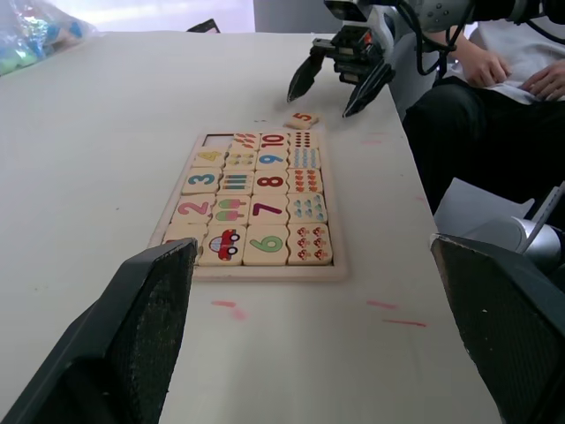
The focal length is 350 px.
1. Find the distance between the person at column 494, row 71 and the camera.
approximately 92.4 centimeters
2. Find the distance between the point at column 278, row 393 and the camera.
approximately 16.0 centimeters
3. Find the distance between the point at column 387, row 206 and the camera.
approximately 27.0 centimeters
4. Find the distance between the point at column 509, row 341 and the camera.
approximately 6.8 centimeters
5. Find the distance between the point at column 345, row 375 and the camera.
approximately 16.6 centimeters
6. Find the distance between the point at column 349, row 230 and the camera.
approximately 24.8 centimeters
